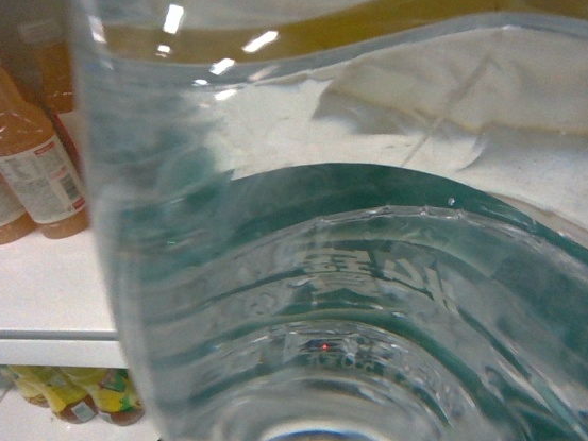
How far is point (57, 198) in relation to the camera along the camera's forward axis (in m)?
0.455

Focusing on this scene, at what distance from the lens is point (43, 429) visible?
620 mm

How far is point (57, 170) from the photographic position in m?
0.446

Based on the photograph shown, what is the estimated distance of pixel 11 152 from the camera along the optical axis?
0.417 meters

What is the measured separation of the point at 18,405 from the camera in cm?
66.2

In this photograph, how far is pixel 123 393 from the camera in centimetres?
56.8

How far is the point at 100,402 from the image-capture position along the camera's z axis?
1.857 feet

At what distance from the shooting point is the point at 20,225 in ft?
1.615

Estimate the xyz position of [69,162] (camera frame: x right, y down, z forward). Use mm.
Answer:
(-238, -62, 463)

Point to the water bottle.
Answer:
(370, 285)

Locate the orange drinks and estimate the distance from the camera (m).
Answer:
(19, 156), 0.419 m
